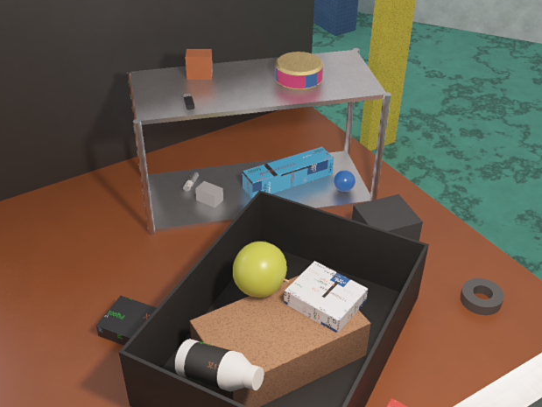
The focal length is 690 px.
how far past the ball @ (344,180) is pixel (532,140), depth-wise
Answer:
That's about 1.34 meters.
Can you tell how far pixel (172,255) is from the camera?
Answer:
Approximately 1.23 meters.
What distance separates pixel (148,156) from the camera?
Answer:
Around 1.48 meters.
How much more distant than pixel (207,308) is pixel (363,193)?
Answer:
0.24 meters farther.
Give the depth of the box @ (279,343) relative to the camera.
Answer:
About 0.98 meters.
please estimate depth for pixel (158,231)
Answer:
The depth is 1.28 meters.
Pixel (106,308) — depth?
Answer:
1.13 meters.
